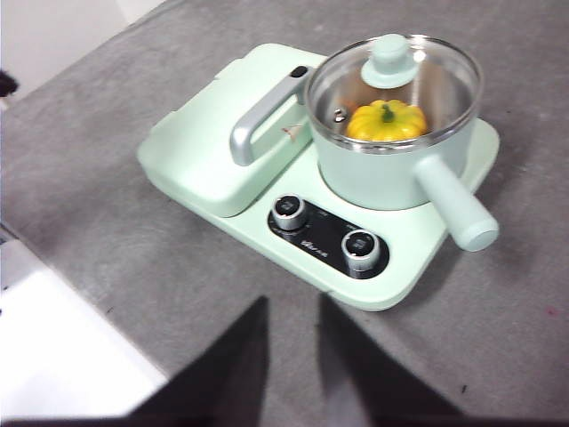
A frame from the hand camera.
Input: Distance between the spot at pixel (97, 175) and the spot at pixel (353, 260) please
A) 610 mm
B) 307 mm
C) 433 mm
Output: C
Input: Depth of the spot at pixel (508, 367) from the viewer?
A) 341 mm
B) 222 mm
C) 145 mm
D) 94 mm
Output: A
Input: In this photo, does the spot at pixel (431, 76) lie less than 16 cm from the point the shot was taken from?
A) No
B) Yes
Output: A
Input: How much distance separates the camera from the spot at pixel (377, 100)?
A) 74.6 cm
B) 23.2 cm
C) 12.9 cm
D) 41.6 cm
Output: D
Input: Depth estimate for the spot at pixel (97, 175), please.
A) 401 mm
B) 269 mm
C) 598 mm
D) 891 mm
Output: C
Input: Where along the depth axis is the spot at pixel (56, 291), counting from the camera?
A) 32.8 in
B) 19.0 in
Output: B
